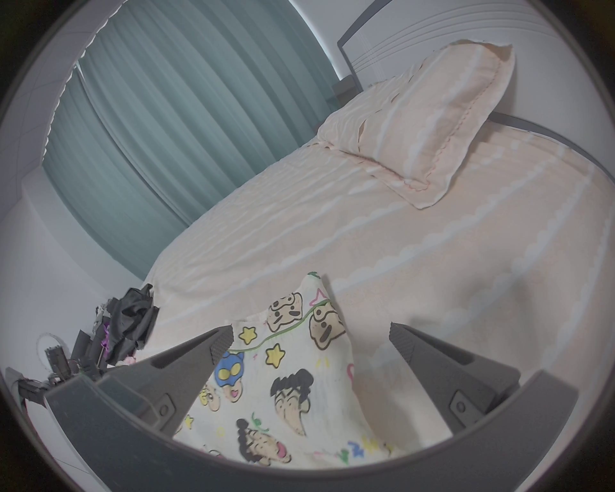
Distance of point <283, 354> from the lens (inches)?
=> 5.6 inches
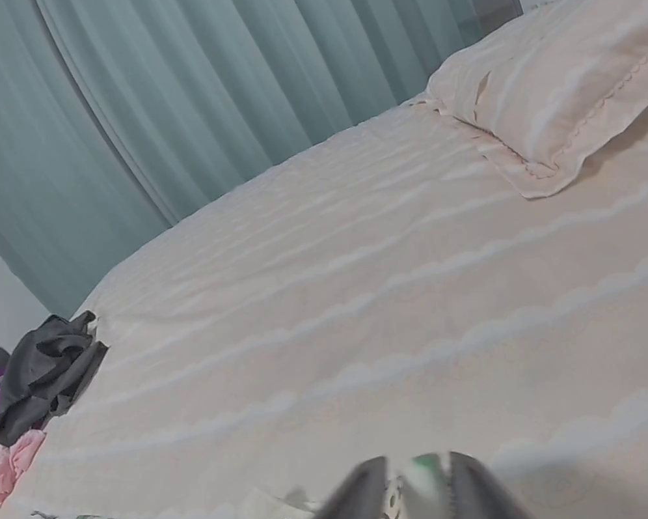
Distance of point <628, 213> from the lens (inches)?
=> 7.1 inches
